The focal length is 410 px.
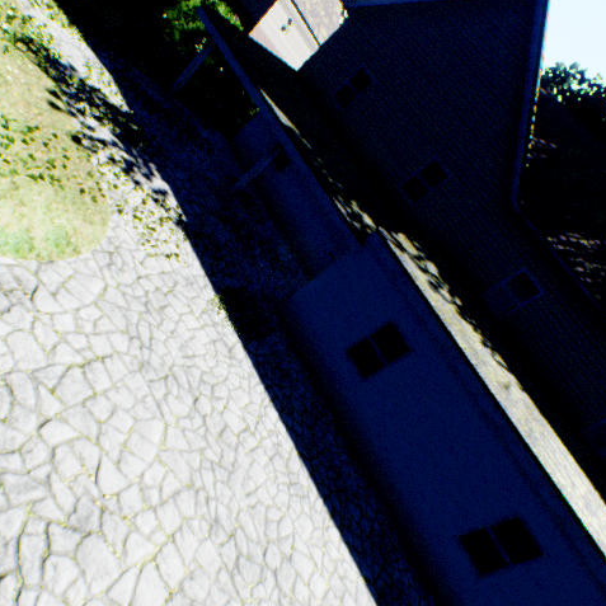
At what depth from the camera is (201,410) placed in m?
6.35

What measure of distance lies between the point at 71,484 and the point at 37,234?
377 cm

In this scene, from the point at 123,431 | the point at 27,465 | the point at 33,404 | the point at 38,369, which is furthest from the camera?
the point at 123,431

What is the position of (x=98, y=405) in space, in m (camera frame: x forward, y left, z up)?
(4.85, 2.58, -1.31)

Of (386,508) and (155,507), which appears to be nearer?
(155,507)

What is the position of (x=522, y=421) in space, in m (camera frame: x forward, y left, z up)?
(9.27, -4.90, -2.70)

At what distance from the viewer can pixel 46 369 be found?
4597 mm

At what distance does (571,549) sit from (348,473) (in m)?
4.59

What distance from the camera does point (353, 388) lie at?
10.5m

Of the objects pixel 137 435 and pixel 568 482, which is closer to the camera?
pixel 137 435

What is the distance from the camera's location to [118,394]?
5.22 m

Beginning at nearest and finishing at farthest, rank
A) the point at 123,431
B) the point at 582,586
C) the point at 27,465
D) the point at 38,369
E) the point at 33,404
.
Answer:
the point at 27,465 → the point at 33,404 → the point at 38,369 → the point at 123,431 → the point at 582,586

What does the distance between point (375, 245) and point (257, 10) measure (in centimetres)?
3803

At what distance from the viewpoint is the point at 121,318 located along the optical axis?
618 centimetres

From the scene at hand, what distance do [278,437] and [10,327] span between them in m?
4.90

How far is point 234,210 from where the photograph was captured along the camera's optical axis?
13.8m

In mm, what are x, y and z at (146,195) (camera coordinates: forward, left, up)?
(9388, 3612, 2432)

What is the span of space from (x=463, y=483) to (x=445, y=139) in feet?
38.2

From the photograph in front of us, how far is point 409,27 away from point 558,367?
13.2 metres

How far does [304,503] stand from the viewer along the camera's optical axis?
23.0 ft

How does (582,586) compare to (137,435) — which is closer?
(137,435)

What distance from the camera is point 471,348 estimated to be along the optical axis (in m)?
9.91

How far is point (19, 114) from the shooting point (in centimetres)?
734
